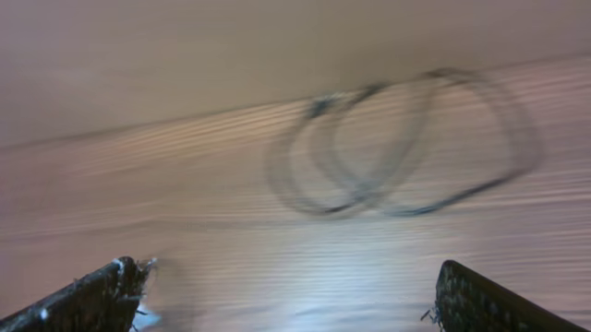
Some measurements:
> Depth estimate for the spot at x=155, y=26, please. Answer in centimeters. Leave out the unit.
31.3
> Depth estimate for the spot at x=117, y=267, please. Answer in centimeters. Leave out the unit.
8.3
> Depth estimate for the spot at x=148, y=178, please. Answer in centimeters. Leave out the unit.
40.5
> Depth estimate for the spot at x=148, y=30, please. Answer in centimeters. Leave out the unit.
31.8
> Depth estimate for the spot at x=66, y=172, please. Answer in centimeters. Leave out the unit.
45.1
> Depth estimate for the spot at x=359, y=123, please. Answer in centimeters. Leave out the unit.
36.4
